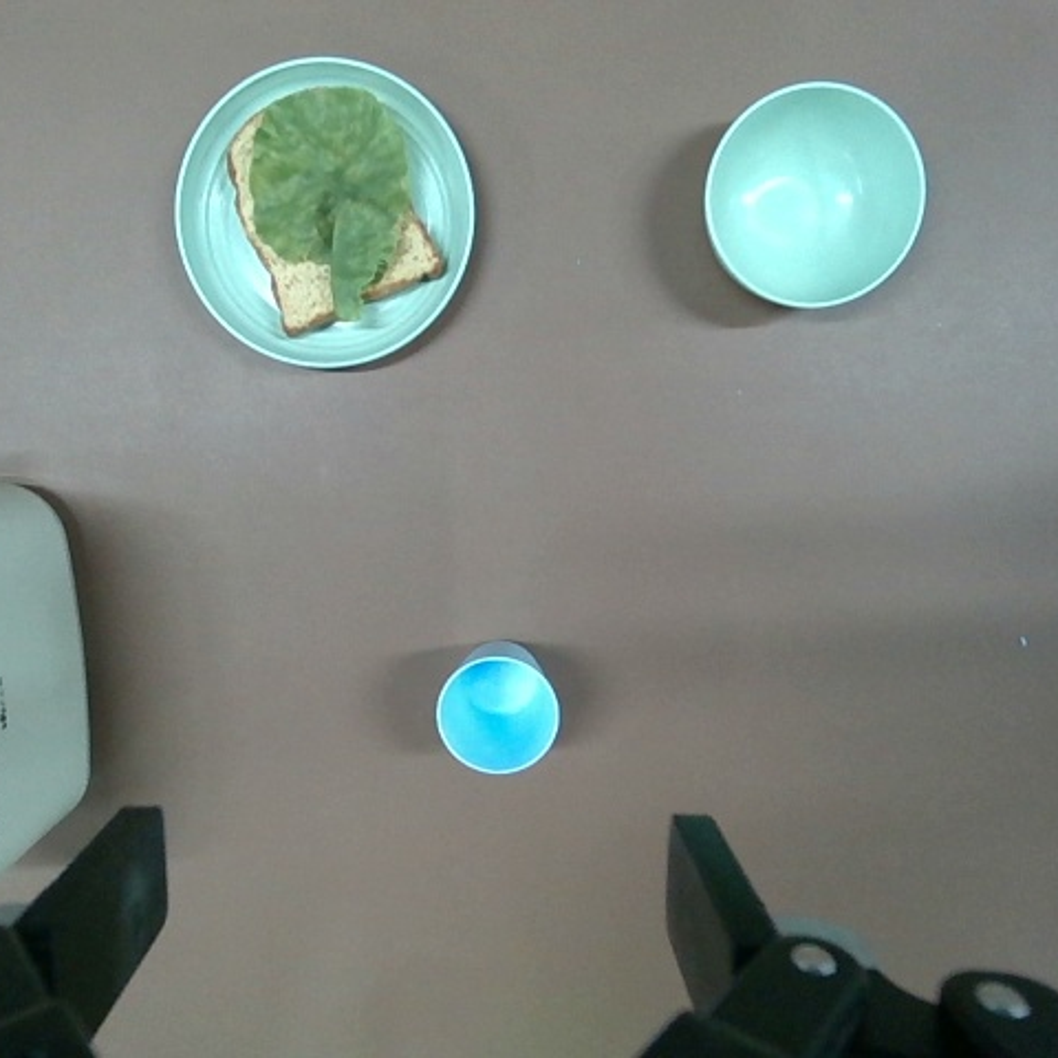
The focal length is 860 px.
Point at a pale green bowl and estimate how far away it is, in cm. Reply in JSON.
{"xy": [814, 186], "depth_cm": 55.8}
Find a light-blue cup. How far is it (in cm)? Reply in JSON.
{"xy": [497, 710], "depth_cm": 60.1}
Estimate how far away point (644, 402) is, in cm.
59.3
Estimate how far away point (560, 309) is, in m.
0.587
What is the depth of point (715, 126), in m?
0.569
